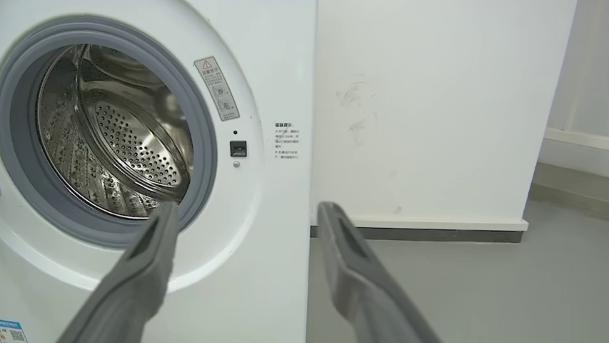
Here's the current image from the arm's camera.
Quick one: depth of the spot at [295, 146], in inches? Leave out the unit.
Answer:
17.8
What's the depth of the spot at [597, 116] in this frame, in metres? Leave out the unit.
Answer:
1.483
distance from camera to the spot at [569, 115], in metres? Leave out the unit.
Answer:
1.535
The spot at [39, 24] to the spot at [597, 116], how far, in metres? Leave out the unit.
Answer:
1.776
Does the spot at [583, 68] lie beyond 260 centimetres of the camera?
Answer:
no
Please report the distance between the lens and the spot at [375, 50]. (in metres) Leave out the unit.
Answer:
0.982
